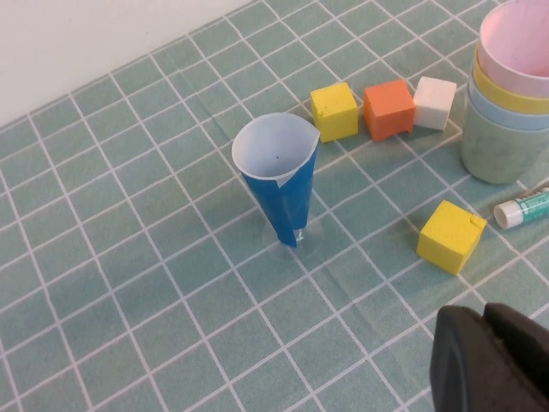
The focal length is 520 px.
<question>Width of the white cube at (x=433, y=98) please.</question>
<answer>Maybe 3.3 centimeters.</answer>
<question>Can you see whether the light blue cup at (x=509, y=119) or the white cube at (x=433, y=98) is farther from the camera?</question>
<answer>The white cube is the more distant one.</answer>
